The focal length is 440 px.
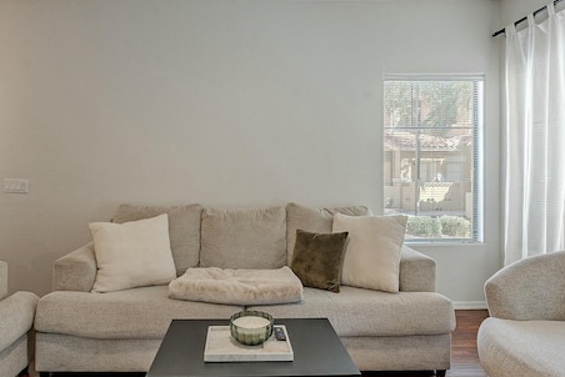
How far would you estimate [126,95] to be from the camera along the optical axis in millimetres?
3554

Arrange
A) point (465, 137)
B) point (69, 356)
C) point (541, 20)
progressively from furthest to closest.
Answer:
point (465, 137), point (541, 20), point (69, 356)

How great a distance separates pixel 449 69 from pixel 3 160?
388 centimetres

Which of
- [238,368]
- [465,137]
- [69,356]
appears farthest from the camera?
[465,137]

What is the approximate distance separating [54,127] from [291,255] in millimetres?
2235

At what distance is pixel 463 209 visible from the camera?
13.1 feet

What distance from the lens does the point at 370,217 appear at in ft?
10.2

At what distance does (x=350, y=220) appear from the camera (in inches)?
124

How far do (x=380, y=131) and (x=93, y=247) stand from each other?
2479 millimetres

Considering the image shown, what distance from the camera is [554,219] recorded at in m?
3.18

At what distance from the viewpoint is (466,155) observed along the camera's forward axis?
3.97 m

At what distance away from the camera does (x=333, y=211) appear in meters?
3.48

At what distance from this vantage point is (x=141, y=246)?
2.90 m

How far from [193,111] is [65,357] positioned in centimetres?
204

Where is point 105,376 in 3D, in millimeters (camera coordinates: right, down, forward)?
(-1057, 1118, 2584)

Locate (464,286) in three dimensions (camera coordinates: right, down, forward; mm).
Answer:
(1556, 838, 3950)

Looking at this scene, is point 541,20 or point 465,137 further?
point 465,137

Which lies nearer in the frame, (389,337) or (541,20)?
(389,337)

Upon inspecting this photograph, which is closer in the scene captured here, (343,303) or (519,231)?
(343,303)

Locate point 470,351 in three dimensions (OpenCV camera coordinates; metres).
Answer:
(1.26, 1.09, 3.11)

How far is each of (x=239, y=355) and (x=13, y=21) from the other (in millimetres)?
3369

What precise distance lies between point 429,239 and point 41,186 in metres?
3.36

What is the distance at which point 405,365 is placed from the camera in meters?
2.69
